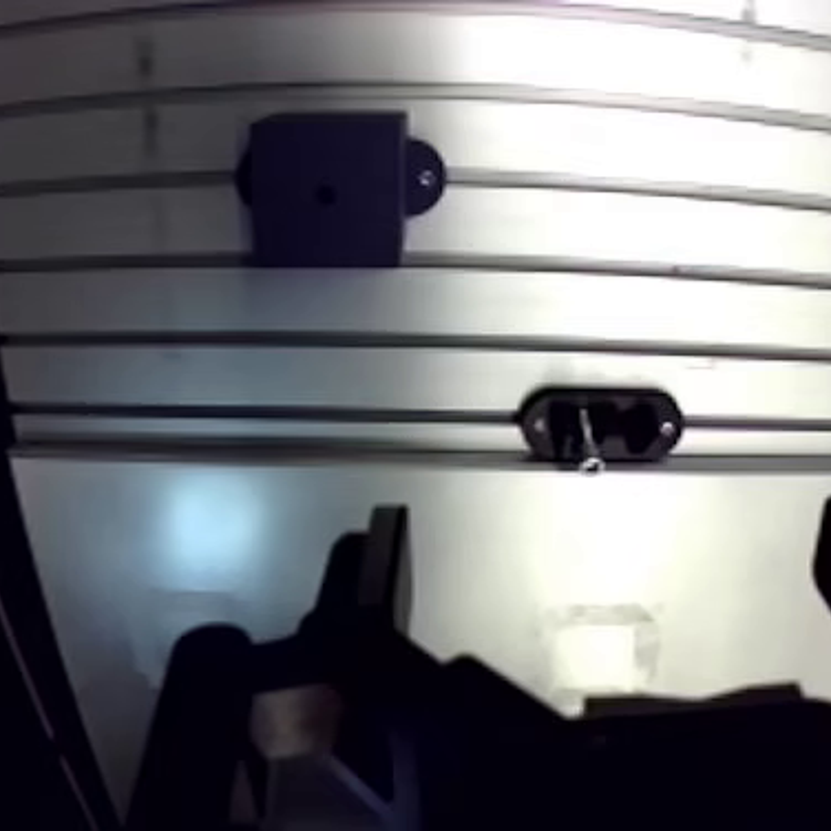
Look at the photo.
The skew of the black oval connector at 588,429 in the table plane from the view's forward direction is 85 deg.
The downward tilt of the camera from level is 67 deg.
